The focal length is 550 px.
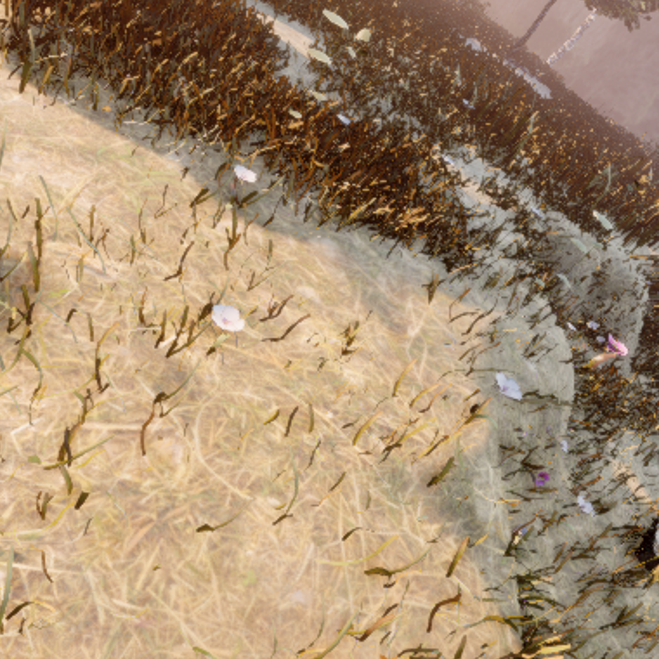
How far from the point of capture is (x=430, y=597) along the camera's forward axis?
10.3 feet

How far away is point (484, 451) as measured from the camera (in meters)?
4.32

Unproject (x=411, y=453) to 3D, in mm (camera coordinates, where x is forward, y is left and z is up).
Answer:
(3801, -555, -870)

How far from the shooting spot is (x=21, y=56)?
462 cm

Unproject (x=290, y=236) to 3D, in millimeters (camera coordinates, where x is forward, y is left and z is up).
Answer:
(4975, 363, 787)

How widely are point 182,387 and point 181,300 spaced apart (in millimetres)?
737

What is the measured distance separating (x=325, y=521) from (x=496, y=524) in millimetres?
1376

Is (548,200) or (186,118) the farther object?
(548,200)

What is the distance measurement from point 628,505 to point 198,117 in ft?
22.2

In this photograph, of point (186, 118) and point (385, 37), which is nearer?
point (186, 118)

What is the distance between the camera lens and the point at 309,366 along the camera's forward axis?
3.93 metres

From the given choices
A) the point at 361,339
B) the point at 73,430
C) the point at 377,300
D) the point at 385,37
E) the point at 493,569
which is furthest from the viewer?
the point at 385,37

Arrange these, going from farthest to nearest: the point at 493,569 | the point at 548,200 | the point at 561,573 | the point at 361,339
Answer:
the point at 548,200 > the point at 561,573 > the point at 361,339 > the point at 493,569

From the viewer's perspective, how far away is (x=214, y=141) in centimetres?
520

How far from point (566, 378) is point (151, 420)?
4.72 meters

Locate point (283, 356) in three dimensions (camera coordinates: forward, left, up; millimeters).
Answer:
(3874, 334, -206)

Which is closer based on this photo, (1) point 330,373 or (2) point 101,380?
(2) point 101,380

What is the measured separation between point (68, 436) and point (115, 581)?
0.69m

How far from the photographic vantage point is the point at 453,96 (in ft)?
40.9

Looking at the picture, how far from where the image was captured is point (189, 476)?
9.44ft

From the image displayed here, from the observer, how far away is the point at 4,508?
7.65 feet

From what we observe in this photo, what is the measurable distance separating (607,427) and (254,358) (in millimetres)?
6693

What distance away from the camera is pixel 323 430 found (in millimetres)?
3578
